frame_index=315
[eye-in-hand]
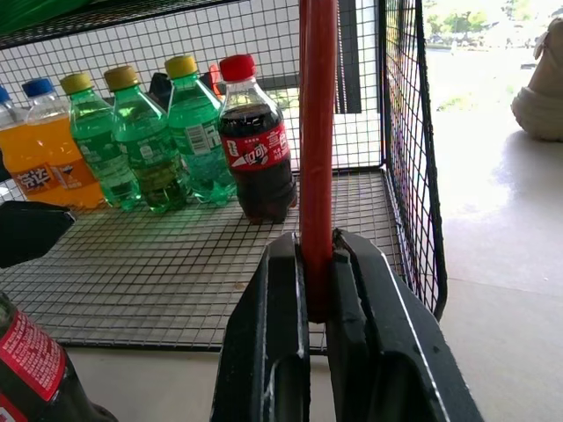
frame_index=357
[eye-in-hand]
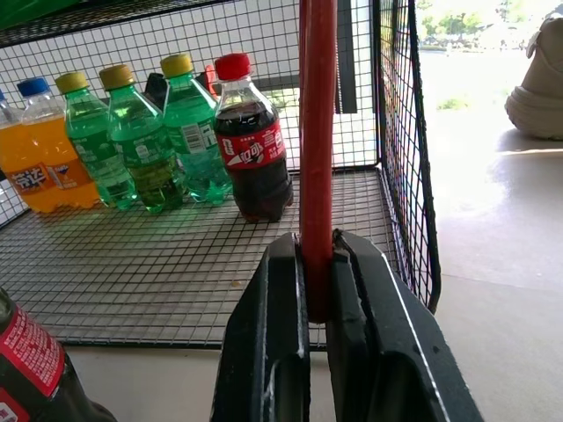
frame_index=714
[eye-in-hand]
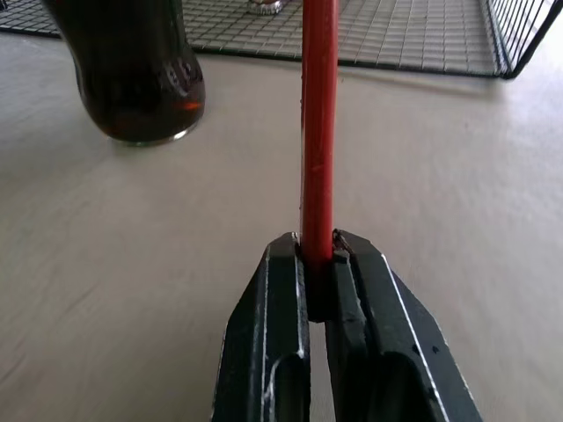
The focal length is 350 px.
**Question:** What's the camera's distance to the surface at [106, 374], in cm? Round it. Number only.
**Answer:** 10

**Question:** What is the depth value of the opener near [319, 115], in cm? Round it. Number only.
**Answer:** 7

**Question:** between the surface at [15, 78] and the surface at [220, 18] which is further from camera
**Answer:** surface at [220, 18]

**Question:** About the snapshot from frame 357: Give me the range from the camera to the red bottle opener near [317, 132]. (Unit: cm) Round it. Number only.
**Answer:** 8

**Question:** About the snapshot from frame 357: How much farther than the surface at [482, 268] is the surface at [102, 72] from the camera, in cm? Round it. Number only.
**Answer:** 9

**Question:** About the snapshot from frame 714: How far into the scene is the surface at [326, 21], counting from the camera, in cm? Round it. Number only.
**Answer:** 7

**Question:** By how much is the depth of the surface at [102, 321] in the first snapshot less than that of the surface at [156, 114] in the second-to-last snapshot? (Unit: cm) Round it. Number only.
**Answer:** 10

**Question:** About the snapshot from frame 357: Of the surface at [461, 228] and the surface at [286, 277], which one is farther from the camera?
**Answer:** surface at [461, 228]

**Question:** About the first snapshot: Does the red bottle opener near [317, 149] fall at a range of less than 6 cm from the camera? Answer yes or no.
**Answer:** No.

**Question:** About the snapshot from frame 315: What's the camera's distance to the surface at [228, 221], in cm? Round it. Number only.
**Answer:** 37

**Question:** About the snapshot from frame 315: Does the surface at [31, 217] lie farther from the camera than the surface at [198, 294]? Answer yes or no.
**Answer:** No.

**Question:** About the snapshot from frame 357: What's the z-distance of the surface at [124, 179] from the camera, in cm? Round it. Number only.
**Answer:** 41

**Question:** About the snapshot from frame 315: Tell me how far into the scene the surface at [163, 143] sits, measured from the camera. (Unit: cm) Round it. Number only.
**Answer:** 37

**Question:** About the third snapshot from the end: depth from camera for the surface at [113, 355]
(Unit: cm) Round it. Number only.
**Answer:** 24

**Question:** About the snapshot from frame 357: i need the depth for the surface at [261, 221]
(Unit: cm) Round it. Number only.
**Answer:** 35

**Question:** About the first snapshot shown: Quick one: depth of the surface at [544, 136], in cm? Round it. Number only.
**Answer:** 41

